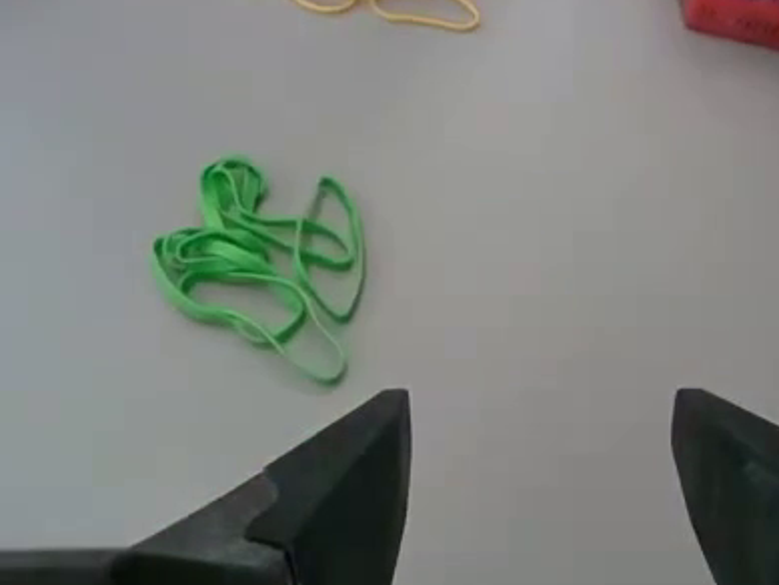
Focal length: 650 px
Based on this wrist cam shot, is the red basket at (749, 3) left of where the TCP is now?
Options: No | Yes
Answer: No
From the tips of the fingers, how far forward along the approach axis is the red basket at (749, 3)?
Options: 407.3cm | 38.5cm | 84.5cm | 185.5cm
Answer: 38.5cm
